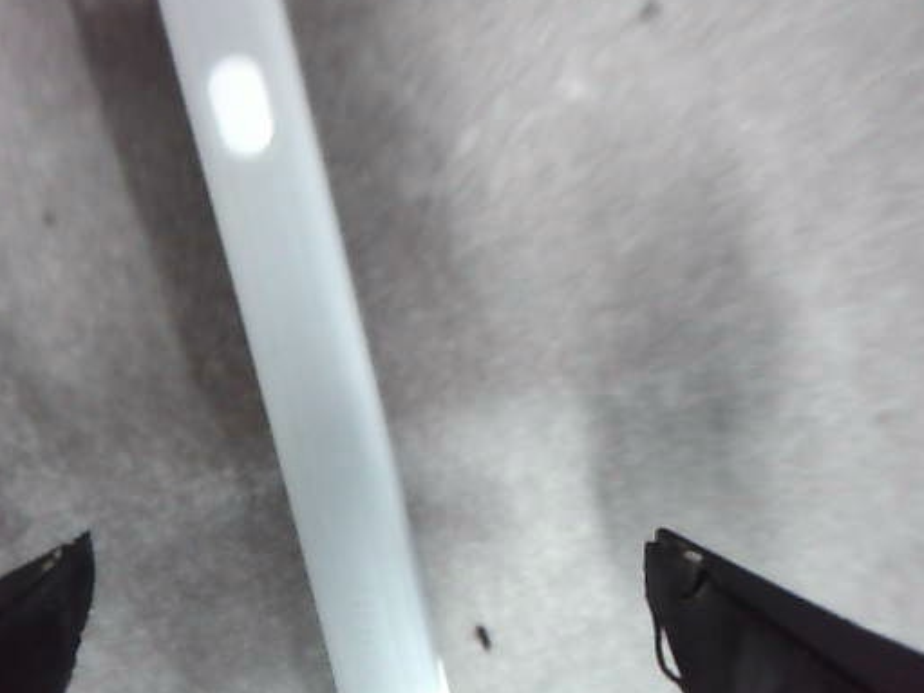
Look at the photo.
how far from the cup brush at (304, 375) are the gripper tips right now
3.9cm
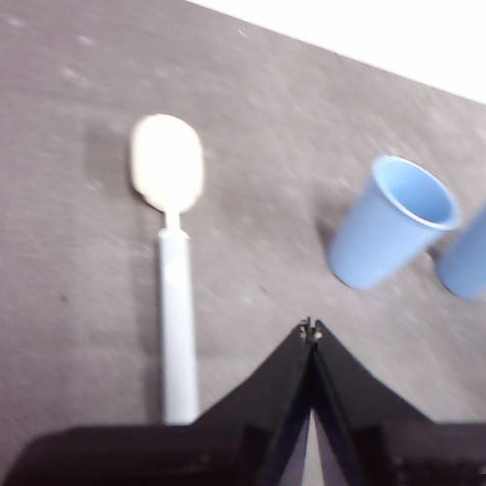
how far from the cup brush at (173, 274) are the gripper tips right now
22.4cm
